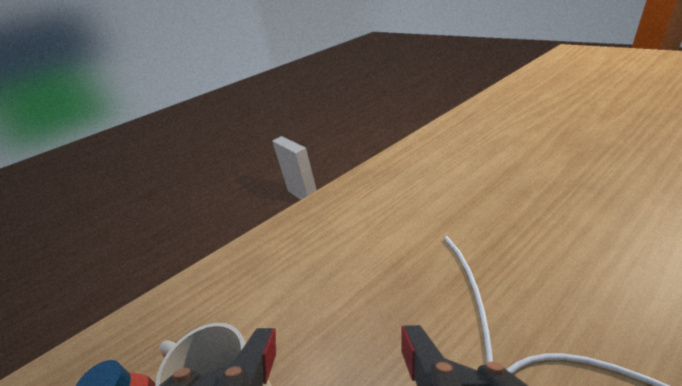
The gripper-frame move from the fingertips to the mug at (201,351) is 11.4 centimetres left, 8.3 centimetres down and 14.7 centimetres forward.
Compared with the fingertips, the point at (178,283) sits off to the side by 20.4 centimetres left.
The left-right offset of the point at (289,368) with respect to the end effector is 4.6 centimetres left.
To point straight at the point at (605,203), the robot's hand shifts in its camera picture up.
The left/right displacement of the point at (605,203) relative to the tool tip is 33.8 centimetres right.
